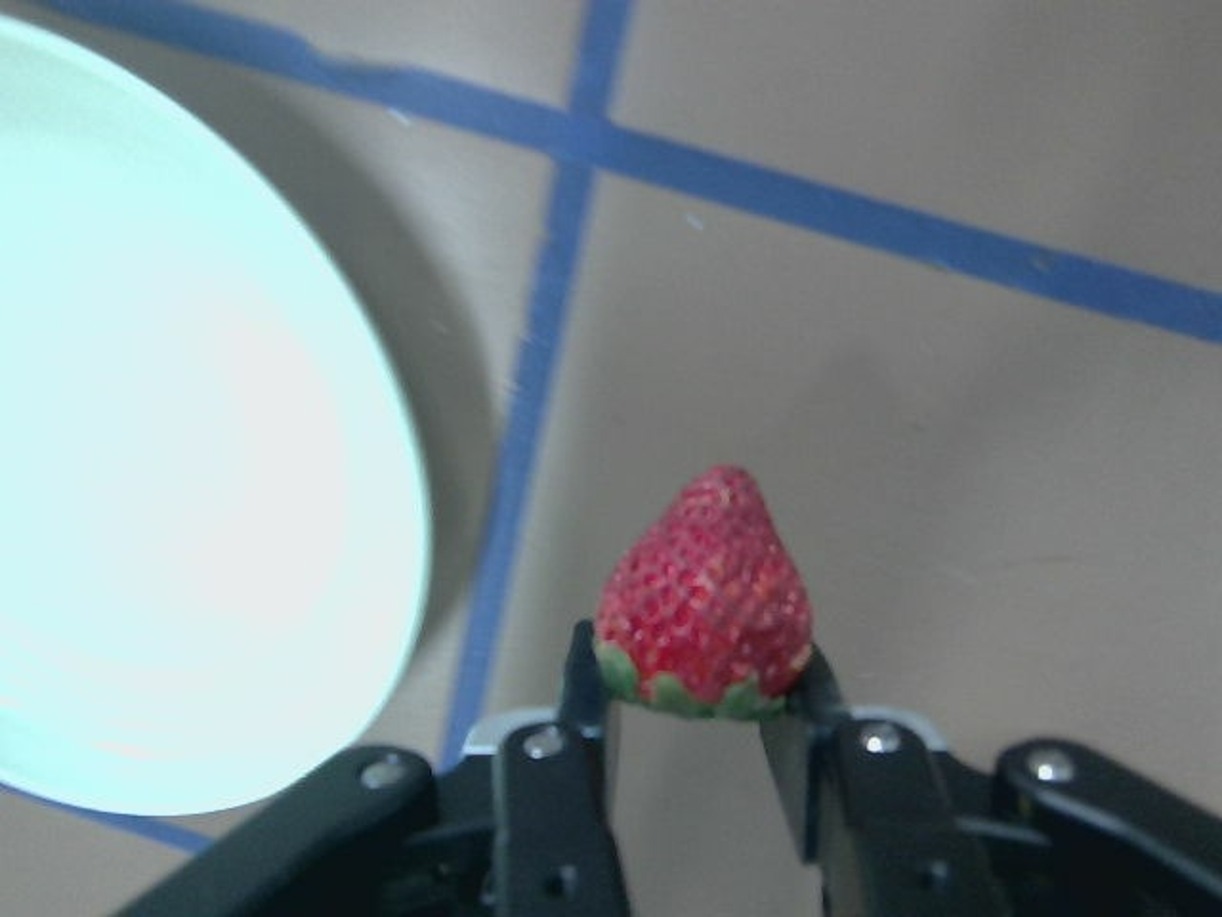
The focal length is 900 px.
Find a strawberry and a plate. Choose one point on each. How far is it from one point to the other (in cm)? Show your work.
Strawberry: pixel (701, 621), depth ~ 12.4 cm
Plate: pixel (214, 488), depth ~ 21.3 cm
Difference across the image ~ 10.9 cm
Depth difference = 21.3 - 12.4 = 8.9 cm
Straight-line distance = sqrt(difference across the image**2 + depth difference**2) = sqrt(10.9**2 + 8.9**2) = 14.1 cm
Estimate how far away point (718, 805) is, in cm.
23.9
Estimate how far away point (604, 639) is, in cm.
13.2
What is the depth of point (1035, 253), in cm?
18.0
